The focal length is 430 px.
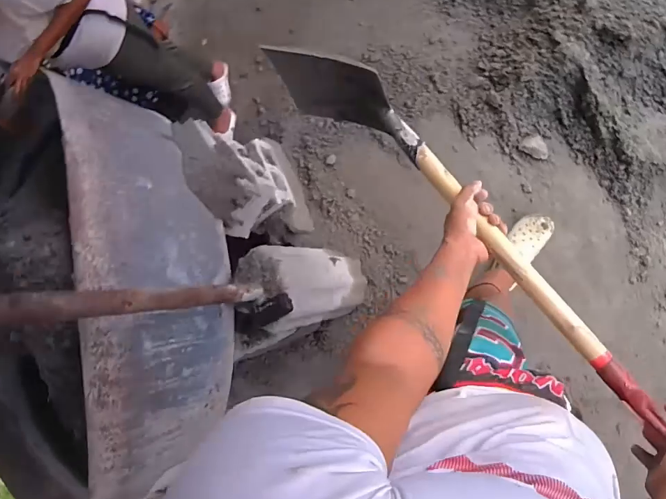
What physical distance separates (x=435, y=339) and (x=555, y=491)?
234mm

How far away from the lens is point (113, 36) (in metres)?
1.116

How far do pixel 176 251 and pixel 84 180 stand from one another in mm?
303

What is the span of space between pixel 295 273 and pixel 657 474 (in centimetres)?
93.4

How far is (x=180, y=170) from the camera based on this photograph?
1116 mm

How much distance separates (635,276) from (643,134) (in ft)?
1.631

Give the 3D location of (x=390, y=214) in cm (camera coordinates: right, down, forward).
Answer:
(20.7, -12.5, 155.7)

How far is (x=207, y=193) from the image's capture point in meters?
1.161

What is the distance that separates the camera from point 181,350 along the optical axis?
38.27 inches

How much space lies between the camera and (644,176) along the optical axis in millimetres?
1155

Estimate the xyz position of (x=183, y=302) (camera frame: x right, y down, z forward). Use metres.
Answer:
(-0.308, 0.102, 0.836)

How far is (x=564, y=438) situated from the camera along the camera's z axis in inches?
13.83

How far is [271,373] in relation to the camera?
6.005 ft

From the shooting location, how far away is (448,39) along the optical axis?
59.70 inches

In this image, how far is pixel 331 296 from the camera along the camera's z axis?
1.316 metres

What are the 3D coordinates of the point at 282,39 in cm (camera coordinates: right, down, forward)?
(-29.6, -98.7, 190.3)
